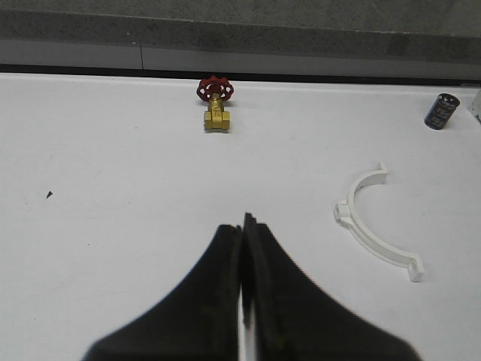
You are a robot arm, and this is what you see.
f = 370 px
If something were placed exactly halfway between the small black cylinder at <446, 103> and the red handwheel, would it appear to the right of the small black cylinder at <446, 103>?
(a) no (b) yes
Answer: (a)
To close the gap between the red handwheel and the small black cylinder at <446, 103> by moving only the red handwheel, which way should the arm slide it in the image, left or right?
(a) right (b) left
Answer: (a)
